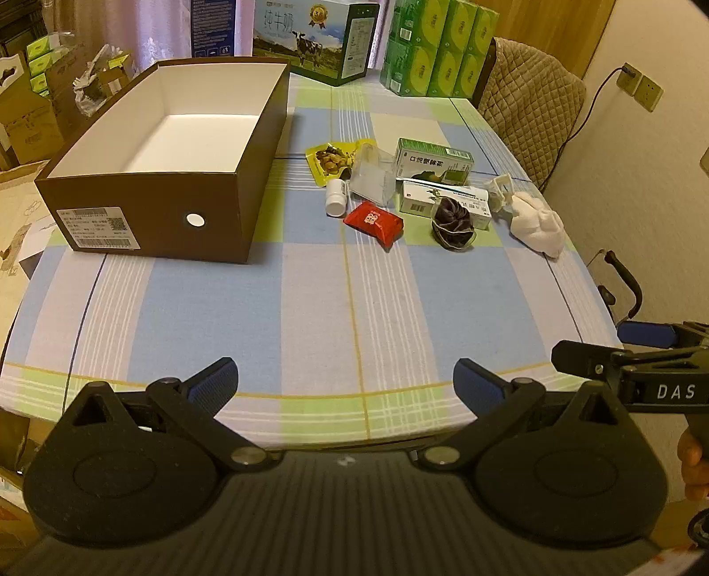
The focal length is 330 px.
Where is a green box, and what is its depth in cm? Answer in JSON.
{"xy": [461, 13], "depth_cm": 51.4}
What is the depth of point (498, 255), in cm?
41.4
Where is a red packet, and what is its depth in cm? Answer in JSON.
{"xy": [377, 223], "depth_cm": 37.9}
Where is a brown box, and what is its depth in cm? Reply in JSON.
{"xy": [181, 150], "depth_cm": 44.0}
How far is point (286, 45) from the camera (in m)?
0.61
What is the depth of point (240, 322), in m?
0.30
